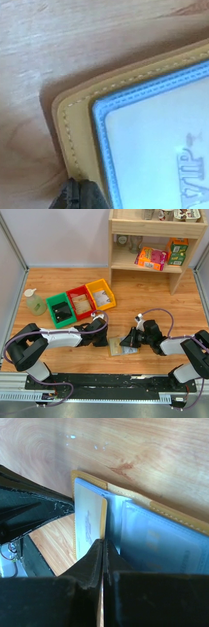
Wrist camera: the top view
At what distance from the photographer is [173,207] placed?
0.526 feet

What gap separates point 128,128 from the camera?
0.464ft

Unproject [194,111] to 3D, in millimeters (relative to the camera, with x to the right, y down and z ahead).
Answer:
(30, 3, 150)

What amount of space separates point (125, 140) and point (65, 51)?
34mm

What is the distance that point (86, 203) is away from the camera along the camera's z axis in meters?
0.118

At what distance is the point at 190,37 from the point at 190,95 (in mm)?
19

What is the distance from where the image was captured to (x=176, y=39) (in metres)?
0.149

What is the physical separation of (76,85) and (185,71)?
0.116 ft

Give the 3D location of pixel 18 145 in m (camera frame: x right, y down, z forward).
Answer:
(-0.027, 0.013, 0.135)

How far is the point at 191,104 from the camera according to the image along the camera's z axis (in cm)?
14.9

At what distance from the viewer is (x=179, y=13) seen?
0.146 meters

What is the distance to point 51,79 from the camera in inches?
5.24

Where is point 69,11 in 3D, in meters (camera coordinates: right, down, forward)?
(-0.010, -0.026, 0.128)

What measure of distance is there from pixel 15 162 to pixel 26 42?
0.037 m

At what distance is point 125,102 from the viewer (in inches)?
5.44

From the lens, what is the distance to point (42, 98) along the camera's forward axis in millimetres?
134
